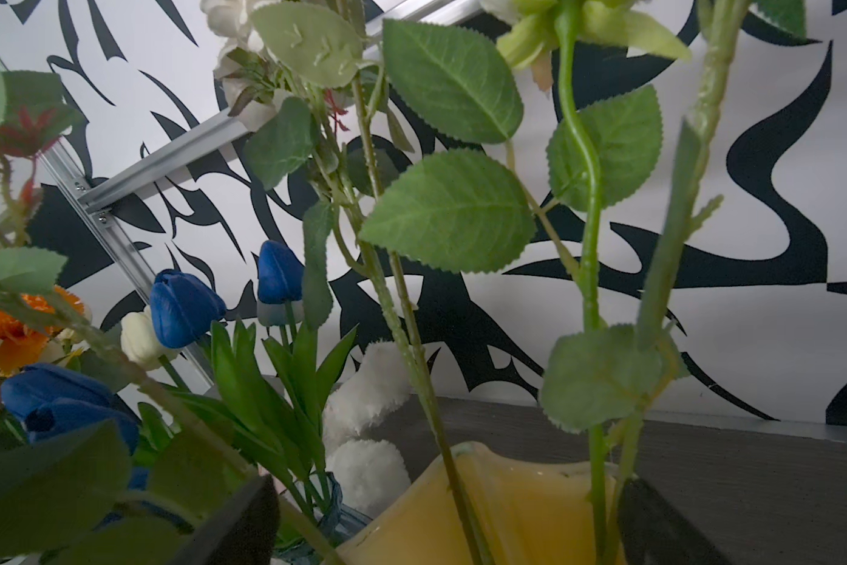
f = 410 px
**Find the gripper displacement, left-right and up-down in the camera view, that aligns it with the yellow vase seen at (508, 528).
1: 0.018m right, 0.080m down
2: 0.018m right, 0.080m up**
1

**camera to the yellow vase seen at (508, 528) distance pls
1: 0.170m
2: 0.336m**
1

